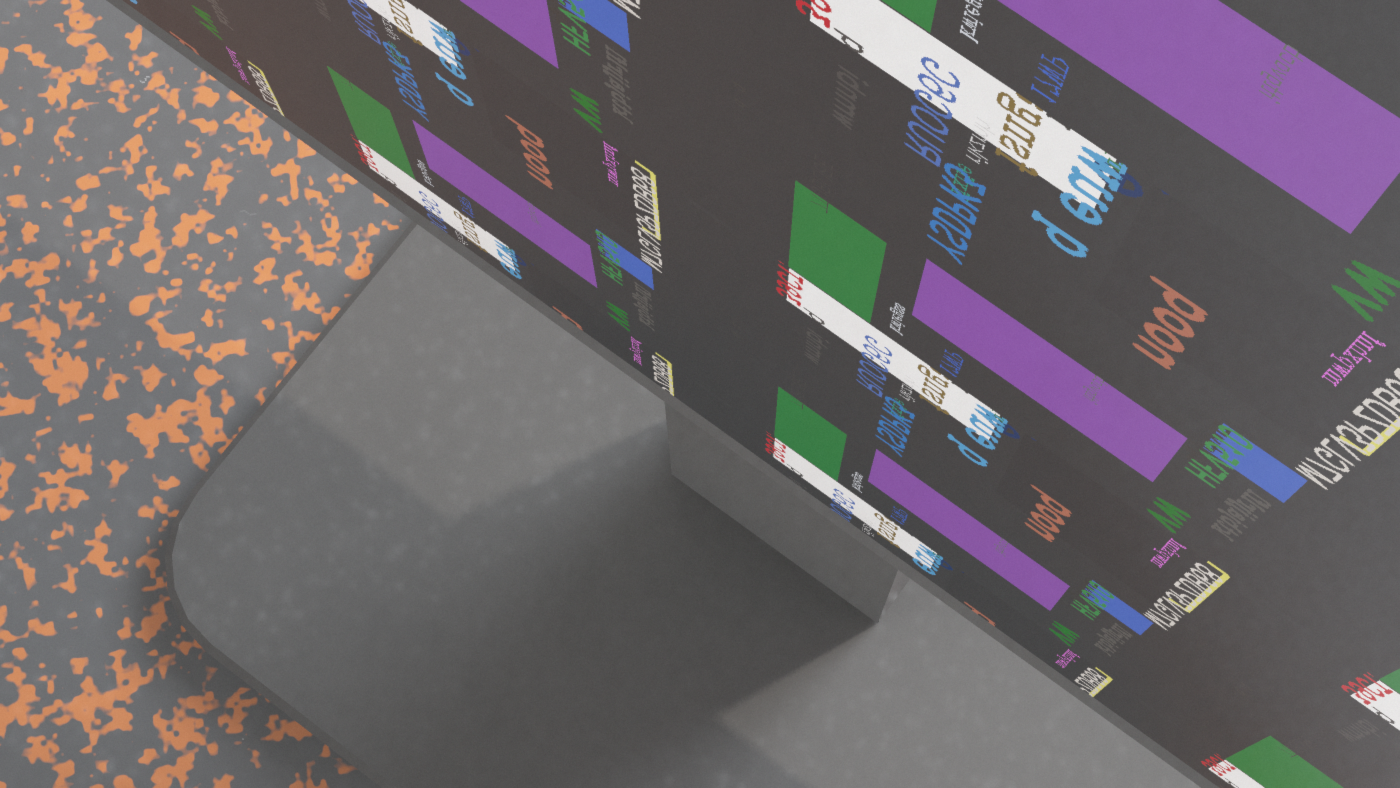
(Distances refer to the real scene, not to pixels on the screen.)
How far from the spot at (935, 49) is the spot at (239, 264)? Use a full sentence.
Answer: Measured in 3D, the distance from the spot at (239, 264) to the spot at (935, 49) is 0.350m.
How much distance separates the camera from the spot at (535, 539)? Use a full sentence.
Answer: The depth at the spot at (535, 539) is 0.494m.
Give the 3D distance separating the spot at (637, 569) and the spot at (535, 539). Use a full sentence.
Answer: As the crow flies, the spot at (637, 569) to the spot at (535, 539) is 0.023m.
